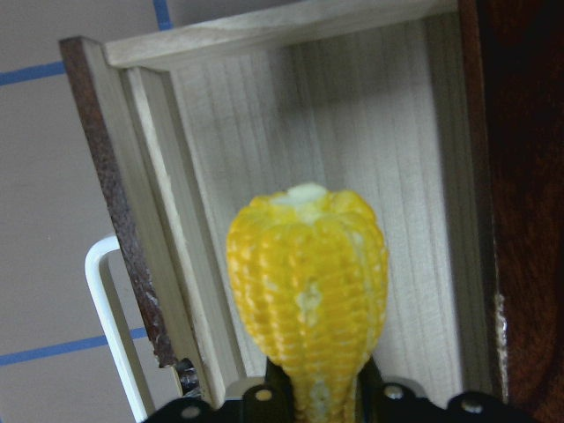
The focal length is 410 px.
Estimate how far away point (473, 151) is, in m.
0.159
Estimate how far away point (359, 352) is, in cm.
12.3
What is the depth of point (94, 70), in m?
0.155
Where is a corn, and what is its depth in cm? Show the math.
Location: (308, 253)
Edge pixels: (236, 303), (384, 303)
Span in pixels = 384 - 236 = 148 px
Physical span ≈ 4.6 cm
Depth = focal length * physical span / span in pixels = 410 * 4.6 / 148 = 12.7 cm
